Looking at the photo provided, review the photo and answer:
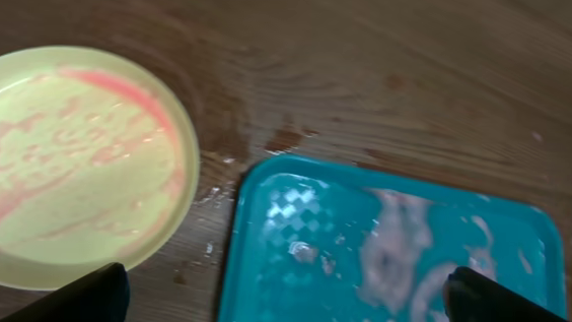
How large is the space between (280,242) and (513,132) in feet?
1.189

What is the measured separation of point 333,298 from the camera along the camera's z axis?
319 millimetres

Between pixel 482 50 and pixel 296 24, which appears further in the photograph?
pixel 482 50

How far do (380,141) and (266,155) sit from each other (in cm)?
13.7

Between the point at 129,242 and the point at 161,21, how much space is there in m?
0.210

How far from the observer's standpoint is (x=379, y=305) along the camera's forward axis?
33.3 centimetres

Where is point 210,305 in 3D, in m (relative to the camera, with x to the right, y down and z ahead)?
(-0.066, 0.126, 0.287)

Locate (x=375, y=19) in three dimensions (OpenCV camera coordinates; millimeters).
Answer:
(111, -174, 407)

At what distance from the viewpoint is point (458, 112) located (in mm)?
421

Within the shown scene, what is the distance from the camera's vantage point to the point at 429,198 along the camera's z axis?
0.375 meters

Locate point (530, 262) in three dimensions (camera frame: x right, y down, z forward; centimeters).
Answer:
(30.8, 12.8, 40.6)

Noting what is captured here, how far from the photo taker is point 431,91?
413 mm

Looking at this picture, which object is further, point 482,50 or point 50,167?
point 482,50

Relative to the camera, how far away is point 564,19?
50.4 cm

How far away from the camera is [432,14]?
17.30 inches

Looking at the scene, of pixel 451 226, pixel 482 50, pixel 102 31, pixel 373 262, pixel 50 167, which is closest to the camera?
pixel 50 167

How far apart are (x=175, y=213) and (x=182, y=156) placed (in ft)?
0.165

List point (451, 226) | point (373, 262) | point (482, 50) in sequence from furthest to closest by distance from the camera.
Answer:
1. point (482, 50)
2. point (451, 226)
3. point (373, 262)

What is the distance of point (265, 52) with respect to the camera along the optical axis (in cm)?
35.1

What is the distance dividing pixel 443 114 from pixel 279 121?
219 mm

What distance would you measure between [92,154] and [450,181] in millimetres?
383

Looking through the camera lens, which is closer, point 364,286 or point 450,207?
point 364,286

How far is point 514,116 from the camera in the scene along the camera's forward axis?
452 mm
